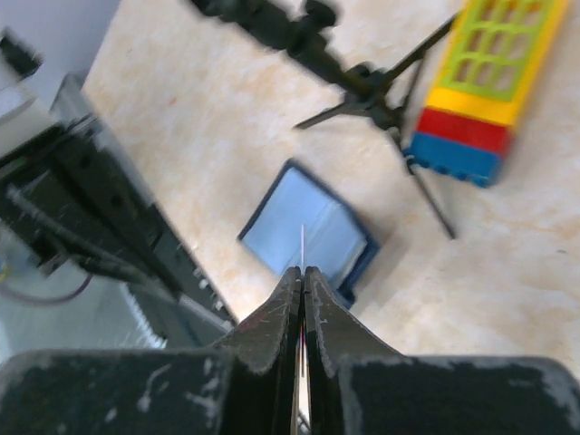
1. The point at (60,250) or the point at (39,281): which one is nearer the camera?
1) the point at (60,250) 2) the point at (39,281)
1
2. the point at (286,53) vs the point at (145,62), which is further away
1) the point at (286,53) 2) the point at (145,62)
2
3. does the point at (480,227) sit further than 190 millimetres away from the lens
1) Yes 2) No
1
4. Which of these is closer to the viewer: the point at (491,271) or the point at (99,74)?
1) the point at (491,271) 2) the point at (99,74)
1
